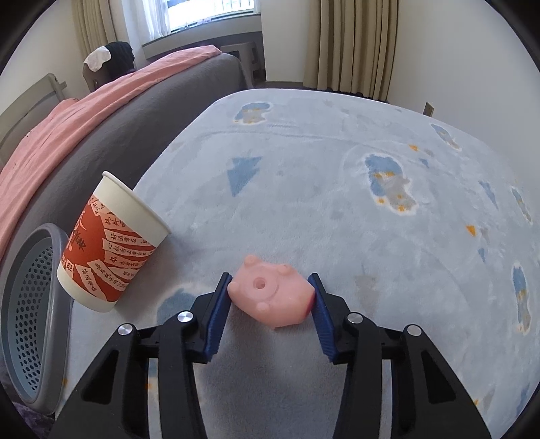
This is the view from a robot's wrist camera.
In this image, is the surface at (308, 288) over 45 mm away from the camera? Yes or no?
yes
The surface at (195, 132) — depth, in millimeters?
253 mm
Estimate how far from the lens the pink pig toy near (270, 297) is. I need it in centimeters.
9.8 cm
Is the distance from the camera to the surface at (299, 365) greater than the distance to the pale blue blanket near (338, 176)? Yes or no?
no
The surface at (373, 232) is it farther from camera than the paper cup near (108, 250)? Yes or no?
yes
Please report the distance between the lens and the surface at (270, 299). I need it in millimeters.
97 mm
